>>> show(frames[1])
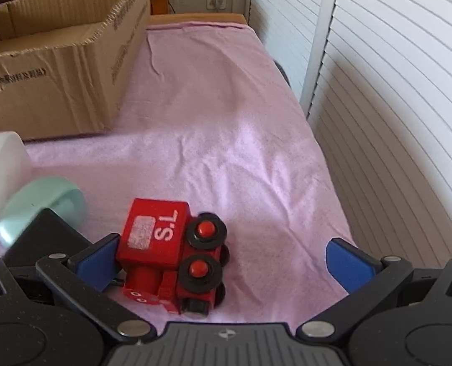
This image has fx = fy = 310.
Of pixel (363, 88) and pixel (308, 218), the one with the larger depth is pixel (363, 88).
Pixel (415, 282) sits 3.0 inches from the camera.
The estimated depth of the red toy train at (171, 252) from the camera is 5.2 inches.
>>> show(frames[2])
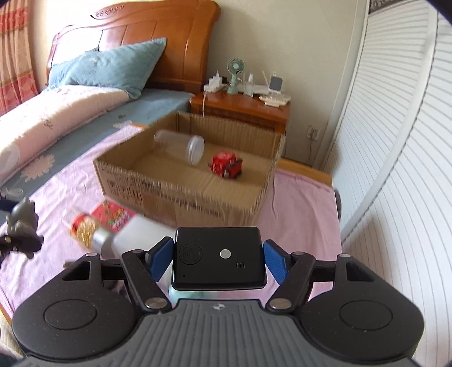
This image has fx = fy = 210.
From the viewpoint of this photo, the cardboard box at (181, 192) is 9.4 inches away.
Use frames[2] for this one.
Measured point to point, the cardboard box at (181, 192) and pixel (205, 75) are 42.6 inches apart.
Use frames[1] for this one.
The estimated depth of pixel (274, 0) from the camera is 33.8 inches.
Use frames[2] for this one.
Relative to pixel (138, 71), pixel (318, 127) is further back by 10.5 inches.
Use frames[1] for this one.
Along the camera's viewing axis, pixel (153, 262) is 5.1 inches out.
